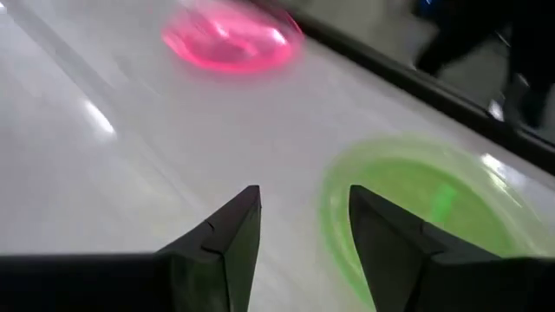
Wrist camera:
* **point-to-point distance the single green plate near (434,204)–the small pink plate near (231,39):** 0.295m
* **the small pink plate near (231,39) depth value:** 0.358m
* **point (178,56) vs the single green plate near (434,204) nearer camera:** the single green plate near (434,204)
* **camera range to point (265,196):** 0.214m
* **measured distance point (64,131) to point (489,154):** 0.383m
